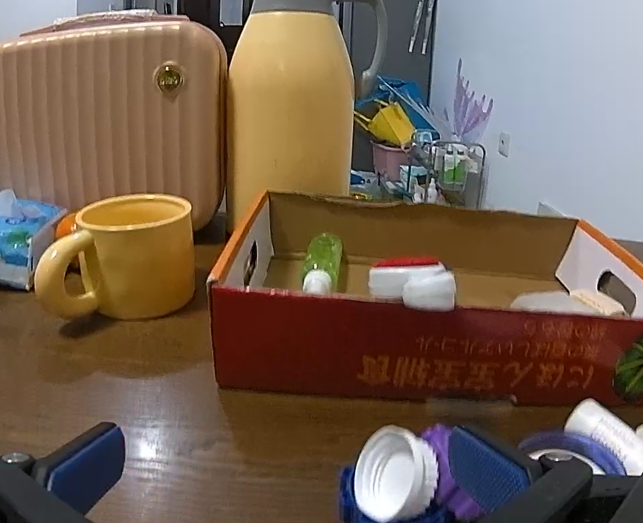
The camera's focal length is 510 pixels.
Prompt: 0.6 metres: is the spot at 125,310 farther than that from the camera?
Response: No

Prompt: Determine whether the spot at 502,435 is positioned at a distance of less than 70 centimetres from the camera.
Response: Yes

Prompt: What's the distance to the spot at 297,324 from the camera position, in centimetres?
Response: 28.0 centimetres

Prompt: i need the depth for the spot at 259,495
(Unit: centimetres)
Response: 22.5 centimetres

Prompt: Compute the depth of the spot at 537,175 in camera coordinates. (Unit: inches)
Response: 63.4 inches

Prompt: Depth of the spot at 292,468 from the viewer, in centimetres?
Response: 24.4 centimetres

